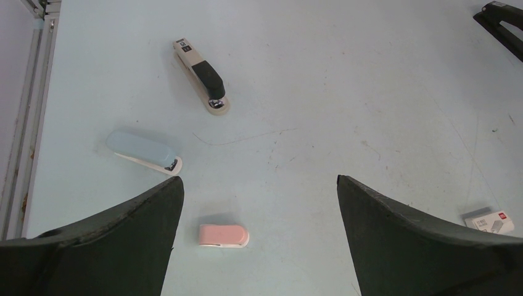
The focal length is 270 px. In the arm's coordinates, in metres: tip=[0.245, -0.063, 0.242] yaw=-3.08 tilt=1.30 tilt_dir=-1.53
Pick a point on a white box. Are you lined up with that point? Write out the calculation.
White box: at (494, 222)
Where the gripper would land if lowered vertically: (253, 230)
Gap right in the picture ≈ 0.340 m
Gap up in the picture ≈ 0.007 m
Picture right, in the arm's axes = (cos(yaw), sin(yaw)) = (cos(-3.08), sin(-3.08)) = (-0.998, -0.062)
Picture up, in the arm's axes = (-sin(yaw), cos(yaw)) = (0.062, -0.998)
Move = gap right × picture right + gap up × picture up = 0.340 × (-0.998, -0.062) + 0.007 × (0.062, -0.998) = (-0.339, -0.028) m
New position = tip + move = (0.245, -0.063) + (-0.339, -0.028) = (-0.094, -0.091) m
Length of the move = √((-0.339)² + (-0.028)²) = 0.340 m
Lined up (within 0.02 m)? 0.340 ≥ 0.02, so no
